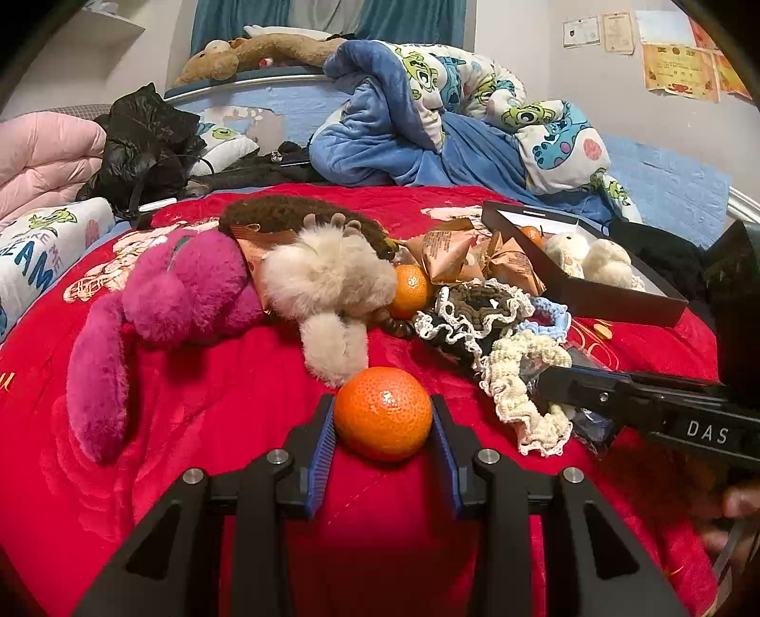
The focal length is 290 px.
When the magenta plush at (185, 294) is pulled away from the orange tangerine at (383, 413), which side of the magenta plush at (185, 294) goes last, left or right?
=> Right.
Switching this landscape shot to portrait by rotating it 90 degrees to the right, is the beige fluffy plush at (328, 280) above or below the cream scrunchie?
=> Above.
With pixel x increasing to the right, is the cream scrunchie's x-coordinate minus the image centre's x negative or positive?
=> Positive.
Starting at the camera, which would the arm touch after the shorter straight move, the beige fluffy plush at (328, 280) or the orange tangerine at (383, 413)?
=> The orange tangerine.
A scanner reads this picture one horizontal line at a time, beginning with the top line. Which of the orange tangerine at (383, 413) or the beige fluffy plush at (328, 280) does it reach first?
=> The beige fluffy plush.
Hooking the magenta plush at (185, 294) and towing it rightward across the picture would take it which way, toward the centre or away from the centre?
=> Toward the centre.
